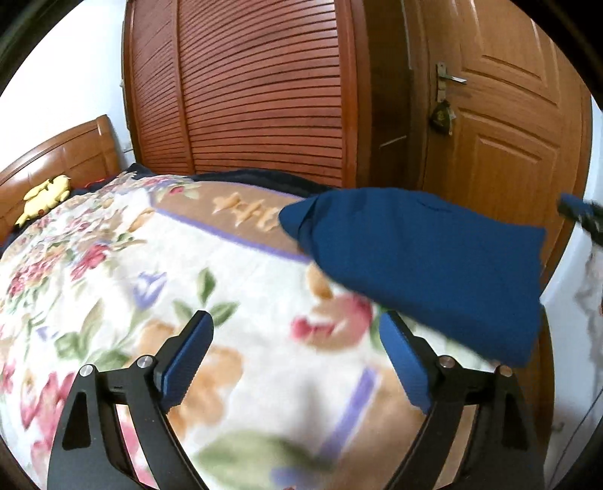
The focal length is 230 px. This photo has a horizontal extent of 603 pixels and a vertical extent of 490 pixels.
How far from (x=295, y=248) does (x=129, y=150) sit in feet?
5.78

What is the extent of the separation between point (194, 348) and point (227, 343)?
0.18 meters

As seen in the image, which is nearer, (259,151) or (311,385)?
(311,385)

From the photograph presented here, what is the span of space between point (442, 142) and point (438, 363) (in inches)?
35.92

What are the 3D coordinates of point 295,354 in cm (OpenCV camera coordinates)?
(0.0, 10.4, 22.3)

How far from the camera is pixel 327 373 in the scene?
19.8 centimetres

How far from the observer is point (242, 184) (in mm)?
517

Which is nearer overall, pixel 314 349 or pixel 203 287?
pixel 314 349

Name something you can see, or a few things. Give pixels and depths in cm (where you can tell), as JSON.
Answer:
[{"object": "louvred wardrobe", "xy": [256, 94], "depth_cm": 51.0}, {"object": "yellow plush toy", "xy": [45, 196]}, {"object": "wooden headboard", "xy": [64, 151]}, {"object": "dark blue garment", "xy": [415, 256], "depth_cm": 22.5}, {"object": "floral blanket", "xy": [151, 264], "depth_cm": 37.2}]

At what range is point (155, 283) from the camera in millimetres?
332

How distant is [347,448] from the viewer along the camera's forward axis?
138mm

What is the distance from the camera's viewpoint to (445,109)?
1.957 ft

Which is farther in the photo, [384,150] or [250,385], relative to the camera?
[384,150]

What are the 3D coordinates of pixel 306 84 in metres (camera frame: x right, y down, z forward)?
(0.024, -0.381, 0.425)

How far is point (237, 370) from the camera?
8.52 inches

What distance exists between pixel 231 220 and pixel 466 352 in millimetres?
418

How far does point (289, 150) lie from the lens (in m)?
0.55

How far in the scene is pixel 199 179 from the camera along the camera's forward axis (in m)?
0.62
